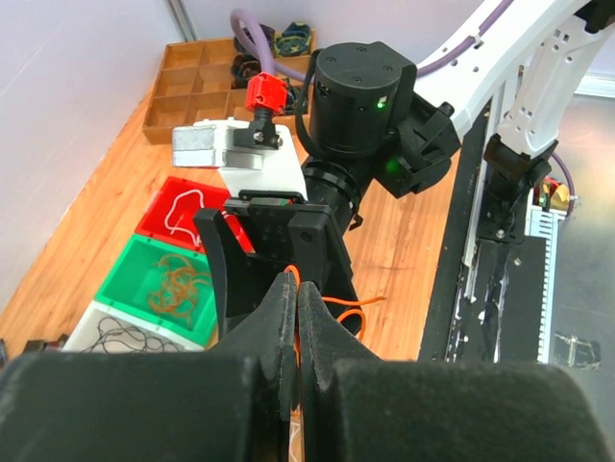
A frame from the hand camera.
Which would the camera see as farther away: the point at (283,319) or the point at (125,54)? The point at (125,54).
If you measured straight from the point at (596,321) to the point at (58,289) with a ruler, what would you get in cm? 86.7 centimeters.
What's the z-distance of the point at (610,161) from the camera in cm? 71.3 centimeters.
